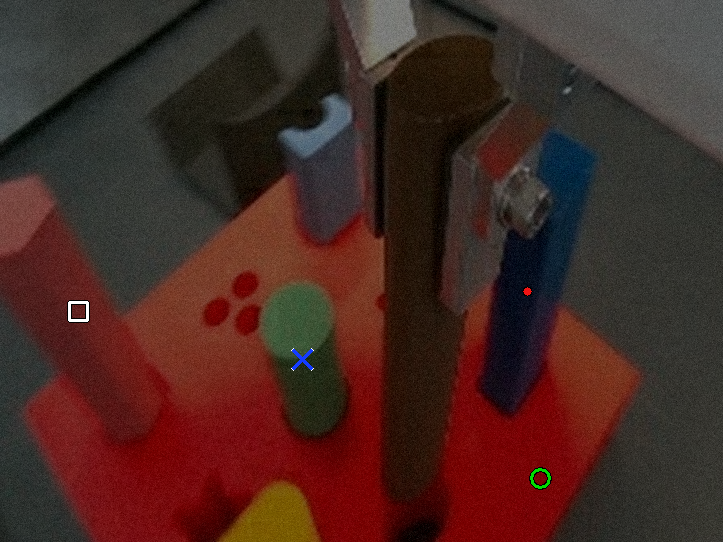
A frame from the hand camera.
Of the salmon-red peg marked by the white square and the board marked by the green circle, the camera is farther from the board.
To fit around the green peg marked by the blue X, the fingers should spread 2.9 cm.
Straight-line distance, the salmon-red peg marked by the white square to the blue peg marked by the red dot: 17.8 cm.
